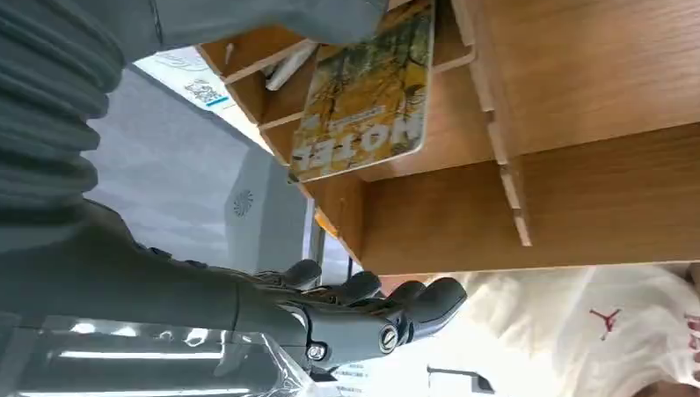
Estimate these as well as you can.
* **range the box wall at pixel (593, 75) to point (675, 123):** 4.8 cm
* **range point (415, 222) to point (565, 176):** 8.0 cm
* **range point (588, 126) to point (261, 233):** 102.9 cm
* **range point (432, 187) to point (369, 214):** 4.2 cm
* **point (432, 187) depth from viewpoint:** 22.3 cm
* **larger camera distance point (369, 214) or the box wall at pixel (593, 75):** point (369, 214)
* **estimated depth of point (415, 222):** 21.9 cm
